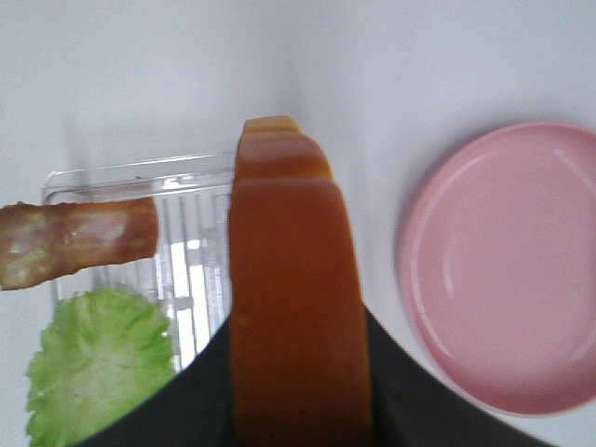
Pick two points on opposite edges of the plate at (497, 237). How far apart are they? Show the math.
Physical size ≈ 19.6 cm
Edge pixels: (496, 130), (496, 409)
Size in the image = 409 − 130 = 279 px
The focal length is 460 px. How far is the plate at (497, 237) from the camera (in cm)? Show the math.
Depth = focal length × physical size / size in the image = 460 × 19.6 / 279 = 32.3 cm
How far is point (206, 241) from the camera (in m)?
0.327
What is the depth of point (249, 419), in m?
0.065
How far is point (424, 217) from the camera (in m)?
0.330
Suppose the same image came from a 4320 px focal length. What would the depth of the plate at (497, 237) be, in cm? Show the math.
Depth = focal length × physical size / size in the image = 4320 × 19.6 / 279 = 303.5 cm
